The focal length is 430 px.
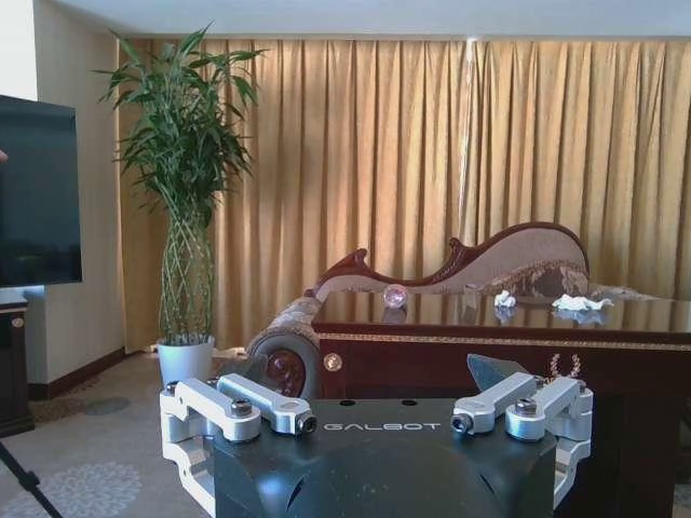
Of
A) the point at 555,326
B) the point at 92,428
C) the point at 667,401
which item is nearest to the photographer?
the point at 555,326

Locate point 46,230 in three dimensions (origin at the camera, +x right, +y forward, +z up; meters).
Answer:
(-1.575, 2.208, 0.179)

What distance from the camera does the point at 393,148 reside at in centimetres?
304.9

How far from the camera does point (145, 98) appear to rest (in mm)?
2280

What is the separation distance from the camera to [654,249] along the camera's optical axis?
3074 mm

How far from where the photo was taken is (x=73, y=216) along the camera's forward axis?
2303 millimetres

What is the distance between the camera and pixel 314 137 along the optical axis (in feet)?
10.078

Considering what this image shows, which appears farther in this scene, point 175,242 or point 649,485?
point 175,242

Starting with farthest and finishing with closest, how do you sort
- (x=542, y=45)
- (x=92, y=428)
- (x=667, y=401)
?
(x=542, y=45) > (x=92, y=428) > (x=667, y=401)

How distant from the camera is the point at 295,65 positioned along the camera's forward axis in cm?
302.7

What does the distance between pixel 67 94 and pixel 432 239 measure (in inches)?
100.25

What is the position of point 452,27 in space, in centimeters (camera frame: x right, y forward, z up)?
(70.3, 281.8, 158.3)

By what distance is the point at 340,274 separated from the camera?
8.458 feet

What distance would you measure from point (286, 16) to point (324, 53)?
1.251ft

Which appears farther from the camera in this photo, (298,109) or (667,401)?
(298,109)

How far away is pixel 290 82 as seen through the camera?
3.038m

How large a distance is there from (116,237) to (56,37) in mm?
1305

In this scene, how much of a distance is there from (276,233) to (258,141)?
2.220 ft

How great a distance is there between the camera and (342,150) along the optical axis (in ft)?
10.089

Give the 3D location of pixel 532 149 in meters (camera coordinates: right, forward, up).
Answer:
(1.335, 3.052, 0.830)

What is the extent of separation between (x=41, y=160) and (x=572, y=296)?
2.860 metres

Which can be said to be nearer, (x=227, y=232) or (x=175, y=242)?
(x=175, y=242)

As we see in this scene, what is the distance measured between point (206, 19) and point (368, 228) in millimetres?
1759
